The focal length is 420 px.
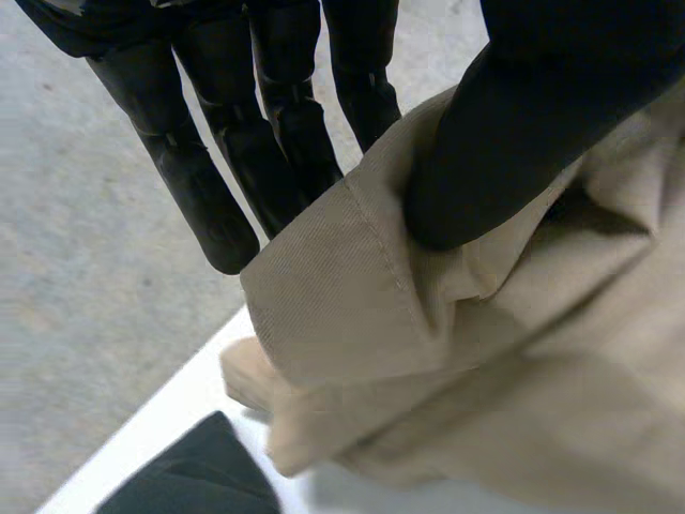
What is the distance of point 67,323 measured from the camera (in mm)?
452

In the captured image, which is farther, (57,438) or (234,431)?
(57,438)

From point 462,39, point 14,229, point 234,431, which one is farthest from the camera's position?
point 462,39

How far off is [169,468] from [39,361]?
0.344 m

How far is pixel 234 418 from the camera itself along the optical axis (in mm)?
293

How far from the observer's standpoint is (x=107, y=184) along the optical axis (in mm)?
464

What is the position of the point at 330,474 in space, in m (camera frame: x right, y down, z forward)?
(-0.006, 0.097, 0.189)

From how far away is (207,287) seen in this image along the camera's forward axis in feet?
1.689

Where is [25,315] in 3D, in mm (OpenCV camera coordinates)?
(-333, 57, 435)

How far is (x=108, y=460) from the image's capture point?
1.342 ft

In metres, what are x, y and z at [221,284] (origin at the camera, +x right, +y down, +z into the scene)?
(-0.152, 0.029, 0.522)

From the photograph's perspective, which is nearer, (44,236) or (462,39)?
(44,236)

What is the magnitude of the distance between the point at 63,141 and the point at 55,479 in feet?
1.194

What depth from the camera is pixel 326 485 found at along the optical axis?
18.5cm

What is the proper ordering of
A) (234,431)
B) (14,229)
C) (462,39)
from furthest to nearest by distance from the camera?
(462,39) → (14,229) → (234,431)

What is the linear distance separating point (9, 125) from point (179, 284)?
0.233 m

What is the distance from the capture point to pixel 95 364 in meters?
0.465

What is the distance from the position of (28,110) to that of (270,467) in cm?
44.4

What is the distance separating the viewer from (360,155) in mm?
603

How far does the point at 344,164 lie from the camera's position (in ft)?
1.943

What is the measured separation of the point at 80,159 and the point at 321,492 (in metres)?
0.440

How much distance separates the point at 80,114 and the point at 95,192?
85 millimetres
